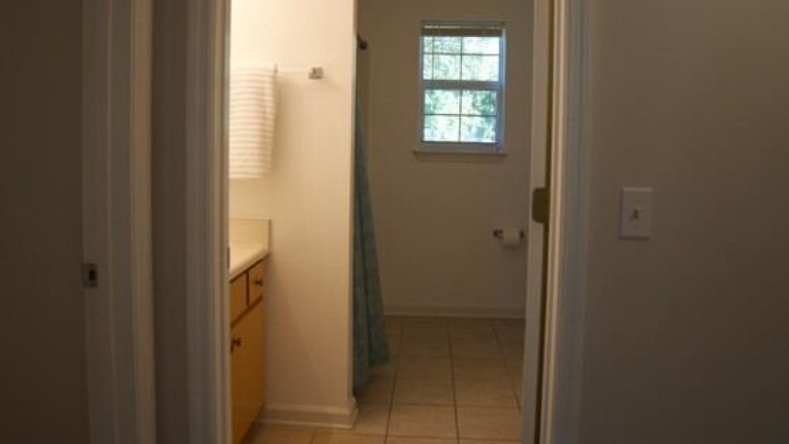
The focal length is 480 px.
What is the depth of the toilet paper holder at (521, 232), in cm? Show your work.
Opposite edges: (492, 234), (526, 234)
Real size ≈ 24.3 cm
Size in pixels = 526 − 492 = 34 px
Distance from the camera = focal length × real size ÷ size in pixels = 480 × 24.3 ÷ 34 = 343.1 cm
